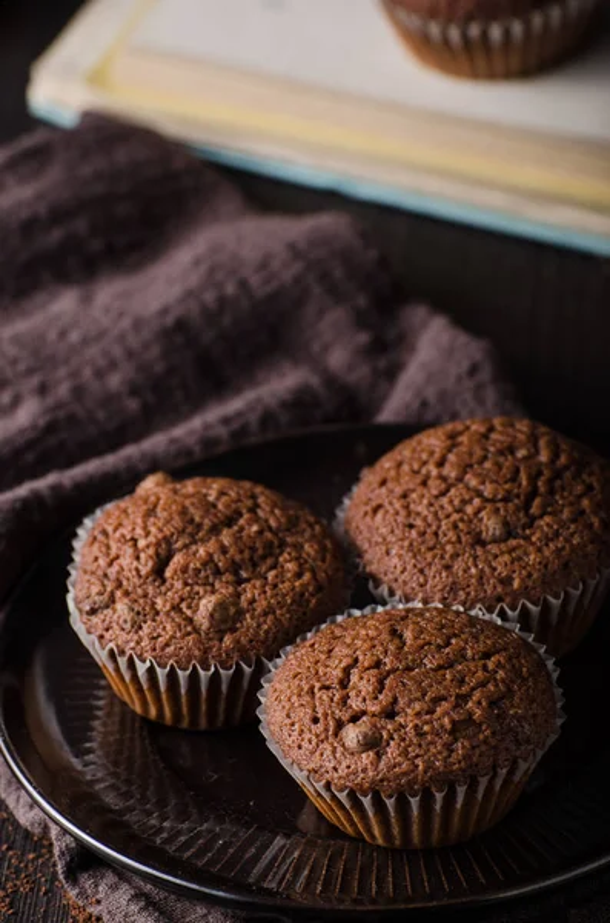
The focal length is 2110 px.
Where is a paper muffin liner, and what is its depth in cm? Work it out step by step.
Position in the image: (417, 803)
Edge pixels: (278, 760), (524, 785)
Span in the image = sqrt((524 - 278)**2 + (785 - 760)**2) = 247 px
True span ~ 5.8 cm
Depth = focal length * true span / span in the image = 2110 * 5.8 / 247 = 49.5 cm
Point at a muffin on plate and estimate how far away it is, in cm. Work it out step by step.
Position in the image: (412, 720)
Edge pixels: (261, 720), (560, 720)
Span in the image = 560 - 261 = 299 px
True span ~ 7.0 cm
Depth = focal length * true span / span in the image = 2110 * 7.0 / 299 = 49.4 cm
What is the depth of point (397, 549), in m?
0.547
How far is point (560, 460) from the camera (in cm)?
55.9
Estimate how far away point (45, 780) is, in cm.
51.8
